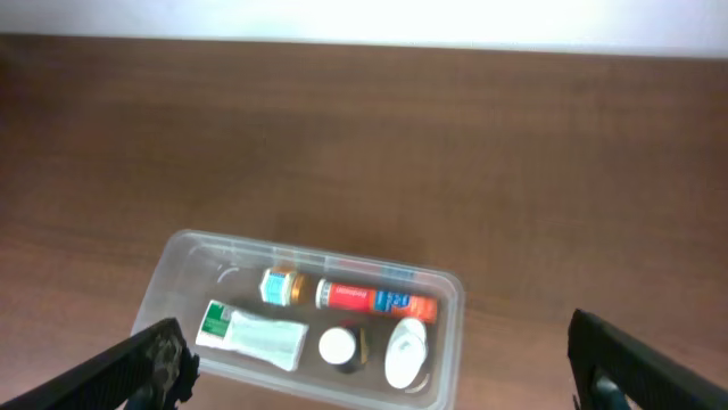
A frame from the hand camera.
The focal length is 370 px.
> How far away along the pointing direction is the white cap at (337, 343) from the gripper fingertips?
18.3 centimeters
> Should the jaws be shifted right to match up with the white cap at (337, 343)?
no
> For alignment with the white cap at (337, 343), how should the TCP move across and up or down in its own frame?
2.3 centimeters to the left, 18.6 centimeters down
